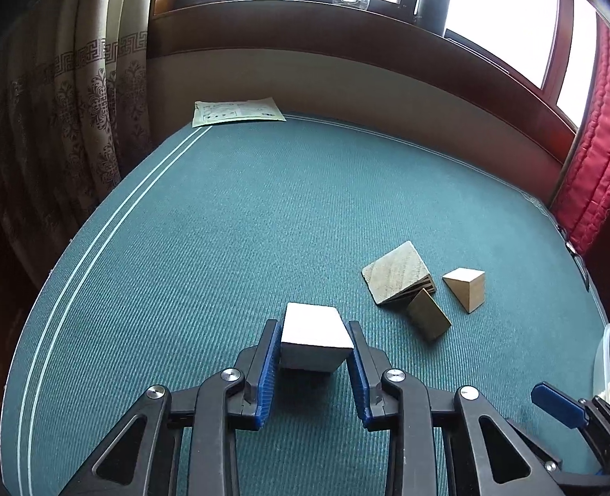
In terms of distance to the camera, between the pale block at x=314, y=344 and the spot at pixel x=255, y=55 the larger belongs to the spot at pixel x=255, y=55.
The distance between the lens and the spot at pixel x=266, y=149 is 28.6 centimeters.
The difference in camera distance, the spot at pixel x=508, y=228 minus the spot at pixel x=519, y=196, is -11.0 centimeters.
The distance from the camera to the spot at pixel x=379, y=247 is 19.8 centimeters.
